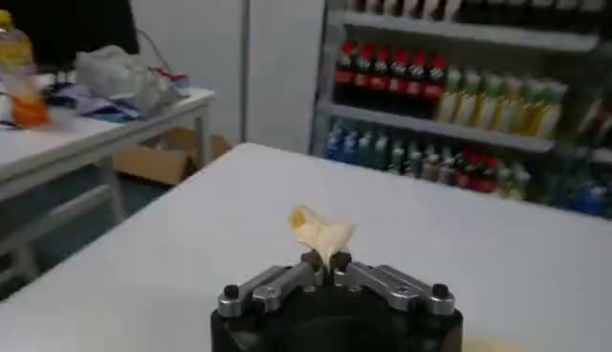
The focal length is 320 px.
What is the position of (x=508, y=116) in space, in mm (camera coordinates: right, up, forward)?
(770, 245, 1199)

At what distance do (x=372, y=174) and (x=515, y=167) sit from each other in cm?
103.4

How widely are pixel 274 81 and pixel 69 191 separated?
140.3cm

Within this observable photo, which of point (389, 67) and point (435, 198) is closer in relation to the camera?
point (435, 198)

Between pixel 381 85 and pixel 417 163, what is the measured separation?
364 millimetres

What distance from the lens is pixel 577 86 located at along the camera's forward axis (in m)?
1.115

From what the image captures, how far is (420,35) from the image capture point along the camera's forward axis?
1423mm

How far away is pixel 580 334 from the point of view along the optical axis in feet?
1.085

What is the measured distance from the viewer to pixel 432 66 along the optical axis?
1.224m

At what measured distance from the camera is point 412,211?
0.514 metres

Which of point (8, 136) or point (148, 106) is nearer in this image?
point (8, 136)

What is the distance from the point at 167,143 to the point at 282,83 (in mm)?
931

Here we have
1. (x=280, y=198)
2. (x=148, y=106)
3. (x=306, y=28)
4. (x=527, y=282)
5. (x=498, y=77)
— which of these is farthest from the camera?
(x=306, y=28)

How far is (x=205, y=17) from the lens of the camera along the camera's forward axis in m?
1.977

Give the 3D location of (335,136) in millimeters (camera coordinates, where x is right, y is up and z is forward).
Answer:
(133, 207, 1491)

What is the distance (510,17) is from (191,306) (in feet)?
4.504

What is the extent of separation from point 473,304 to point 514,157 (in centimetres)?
130.6

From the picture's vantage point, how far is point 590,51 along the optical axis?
3.567 ft

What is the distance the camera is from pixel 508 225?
1.663ft

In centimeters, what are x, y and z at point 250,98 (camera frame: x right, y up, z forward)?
(-38.2, 55.0, 211.5)

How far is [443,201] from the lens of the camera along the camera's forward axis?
1.819 feet

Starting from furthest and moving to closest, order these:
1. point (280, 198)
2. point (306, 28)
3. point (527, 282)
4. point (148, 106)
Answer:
point (306, 28), point (148, 106), point (280, 198), point (527, 282)
